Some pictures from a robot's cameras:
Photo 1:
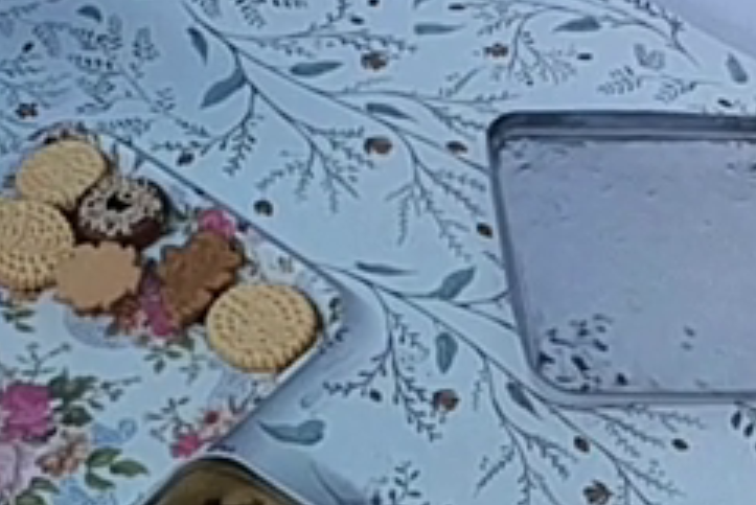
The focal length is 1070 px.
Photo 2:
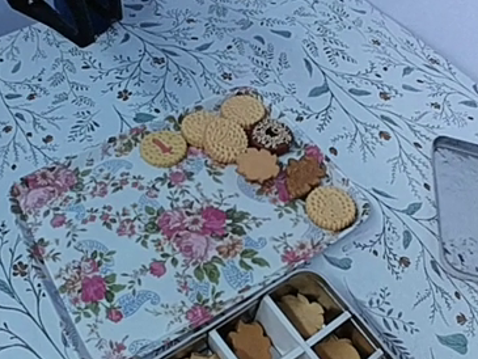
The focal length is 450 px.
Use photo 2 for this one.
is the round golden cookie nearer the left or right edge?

Right

